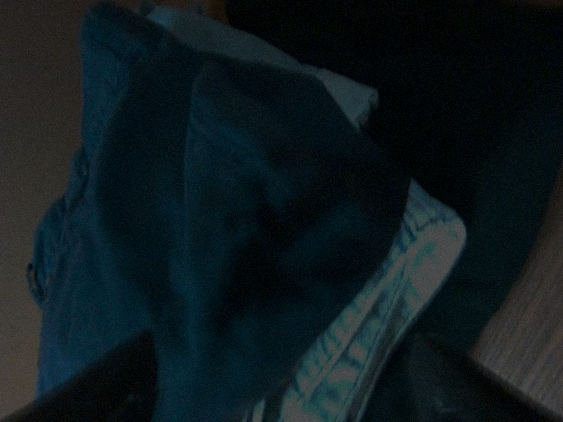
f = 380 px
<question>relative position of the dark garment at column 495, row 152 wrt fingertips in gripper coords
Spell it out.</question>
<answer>right: four inches, then up: one inch, then forward: four inches</answer>
